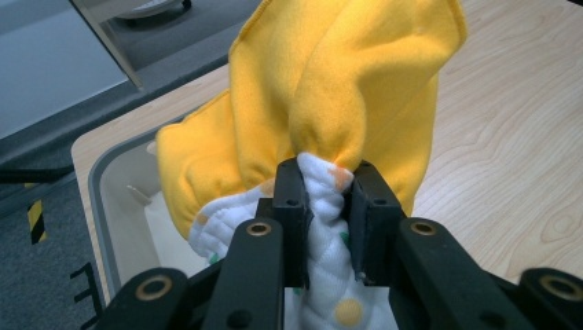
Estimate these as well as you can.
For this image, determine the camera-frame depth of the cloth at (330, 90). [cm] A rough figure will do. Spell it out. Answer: Eight centimetres
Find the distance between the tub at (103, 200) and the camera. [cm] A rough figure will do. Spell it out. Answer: Twenty-nine centimetres
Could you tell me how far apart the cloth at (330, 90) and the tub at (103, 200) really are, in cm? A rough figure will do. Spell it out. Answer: Twenty-nine centimetres
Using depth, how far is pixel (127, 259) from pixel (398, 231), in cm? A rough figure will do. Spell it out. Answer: Twenty-seven centimetres
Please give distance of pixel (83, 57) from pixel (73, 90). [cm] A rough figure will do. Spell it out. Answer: Sixteen centimetres
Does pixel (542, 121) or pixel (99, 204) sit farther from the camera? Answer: Pixel (542, 121)
